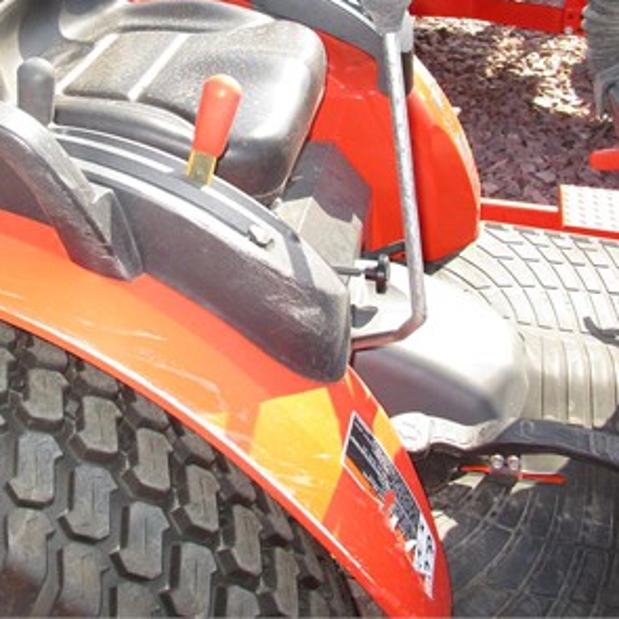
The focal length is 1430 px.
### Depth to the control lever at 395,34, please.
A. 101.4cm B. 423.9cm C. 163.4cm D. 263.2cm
C.

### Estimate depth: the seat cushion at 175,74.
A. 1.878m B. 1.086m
A.

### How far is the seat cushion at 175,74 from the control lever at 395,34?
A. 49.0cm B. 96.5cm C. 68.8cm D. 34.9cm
D.

